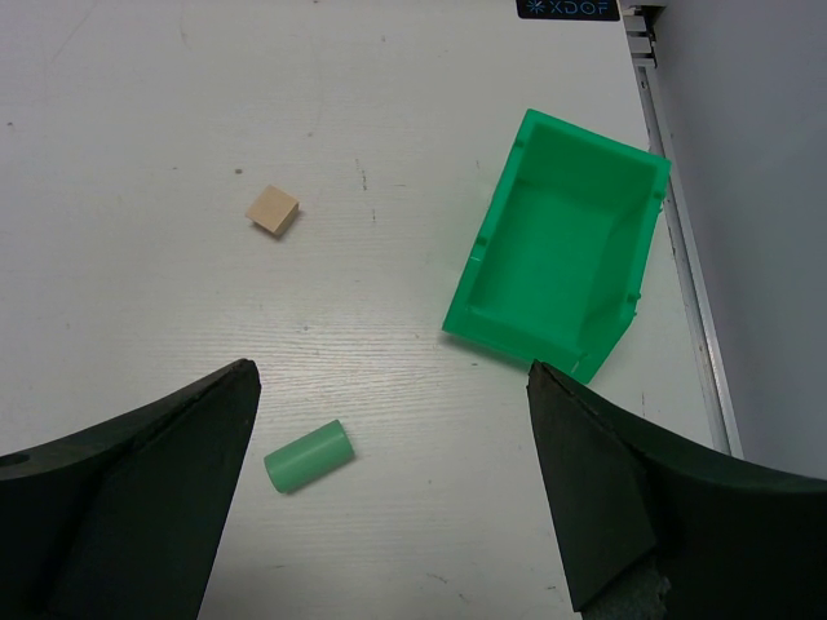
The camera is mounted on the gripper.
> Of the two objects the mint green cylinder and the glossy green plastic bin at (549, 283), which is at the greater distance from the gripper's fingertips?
the glossy green plastic bin
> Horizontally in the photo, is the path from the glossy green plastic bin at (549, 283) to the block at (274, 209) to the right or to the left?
left
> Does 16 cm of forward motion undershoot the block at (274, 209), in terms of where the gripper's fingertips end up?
yep
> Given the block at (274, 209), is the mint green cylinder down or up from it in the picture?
down
